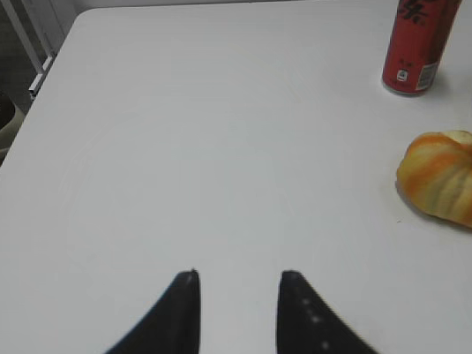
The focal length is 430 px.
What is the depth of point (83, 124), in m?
0.489
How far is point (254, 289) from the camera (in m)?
0.349
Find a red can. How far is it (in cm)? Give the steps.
Position in the image: (417, 39)
Opposite edges: (392, 33), (445, 45)
Span in the image = √((445 - 392)² + (45 - 33)²) = 54 px
True span ≈ 5.1 cm
Depth = focal length · true span / span in the image = 430 · 5.1 / 54 = 40.6 cm
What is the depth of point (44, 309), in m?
0.357
